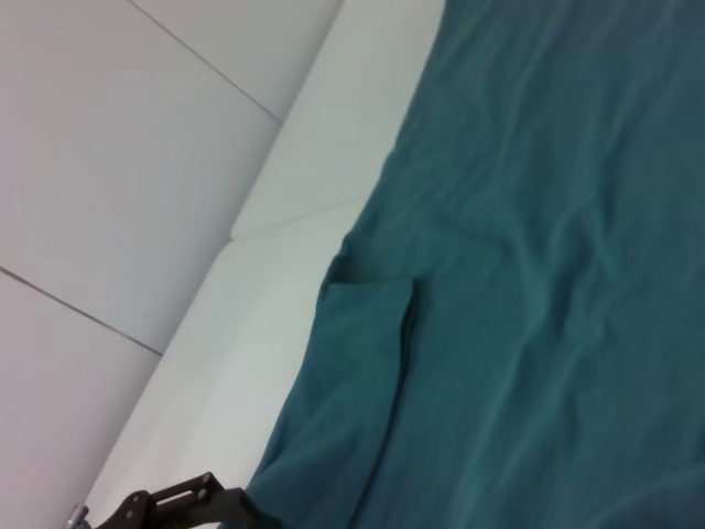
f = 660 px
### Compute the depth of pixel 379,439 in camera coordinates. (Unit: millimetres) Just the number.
427

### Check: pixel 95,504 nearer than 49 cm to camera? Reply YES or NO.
NO

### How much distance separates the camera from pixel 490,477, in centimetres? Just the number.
34.4

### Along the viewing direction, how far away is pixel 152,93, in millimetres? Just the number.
907

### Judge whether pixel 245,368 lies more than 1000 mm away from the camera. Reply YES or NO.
NO

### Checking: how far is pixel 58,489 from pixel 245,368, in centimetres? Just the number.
34.7

